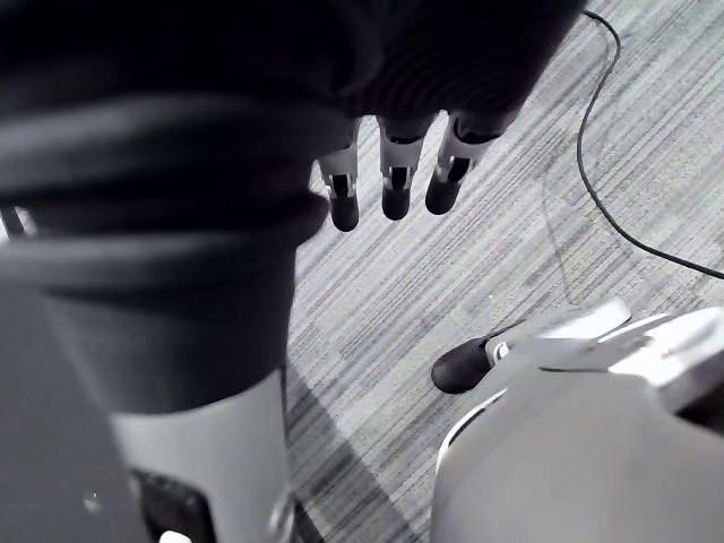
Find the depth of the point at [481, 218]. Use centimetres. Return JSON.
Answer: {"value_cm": 61.0}
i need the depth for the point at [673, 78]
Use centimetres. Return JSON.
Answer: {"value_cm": 55.7}
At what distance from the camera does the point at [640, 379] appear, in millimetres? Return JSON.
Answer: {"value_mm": 134}
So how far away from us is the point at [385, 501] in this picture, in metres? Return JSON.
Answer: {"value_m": 0.595}
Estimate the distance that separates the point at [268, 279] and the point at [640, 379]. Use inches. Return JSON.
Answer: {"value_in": 6.0}
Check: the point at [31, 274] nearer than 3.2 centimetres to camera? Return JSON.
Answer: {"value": false}
